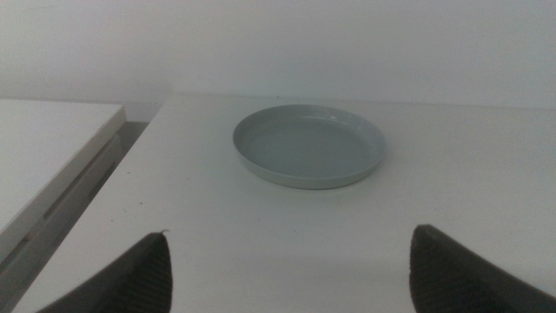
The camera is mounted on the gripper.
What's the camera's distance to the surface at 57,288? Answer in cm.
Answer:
29.5
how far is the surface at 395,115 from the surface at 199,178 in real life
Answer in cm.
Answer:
30.9
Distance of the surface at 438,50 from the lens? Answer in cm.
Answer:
57.0
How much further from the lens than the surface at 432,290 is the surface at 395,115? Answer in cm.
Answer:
47.2
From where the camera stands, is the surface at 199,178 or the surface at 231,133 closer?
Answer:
surface at 199,178
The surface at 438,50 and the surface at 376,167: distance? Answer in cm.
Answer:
23.4
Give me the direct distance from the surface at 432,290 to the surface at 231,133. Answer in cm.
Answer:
42.9
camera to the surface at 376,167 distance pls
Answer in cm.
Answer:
45.3
